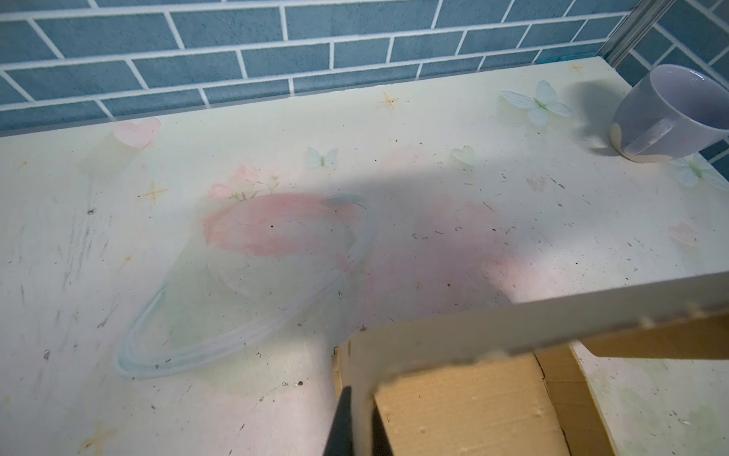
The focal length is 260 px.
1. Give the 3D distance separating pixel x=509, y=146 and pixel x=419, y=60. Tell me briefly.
Around 20.0 cm.
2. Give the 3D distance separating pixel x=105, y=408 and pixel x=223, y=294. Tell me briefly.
Around 11.8 cm.
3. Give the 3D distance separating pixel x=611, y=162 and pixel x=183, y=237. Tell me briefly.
Around 58.4 cm.
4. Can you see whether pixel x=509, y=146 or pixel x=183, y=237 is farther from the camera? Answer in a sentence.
Pixel x=509, y=146 is farther.
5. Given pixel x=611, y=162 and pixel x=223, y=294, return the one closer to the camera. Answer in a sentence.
Pixel x=223, y=294 sits closer.
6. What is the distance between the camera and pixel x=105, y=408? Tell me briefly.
Depth: 20.9 cm.
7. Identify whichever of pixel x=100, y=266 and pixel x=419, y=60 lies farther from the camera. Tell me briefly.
Farther: pixel x=419, y=60
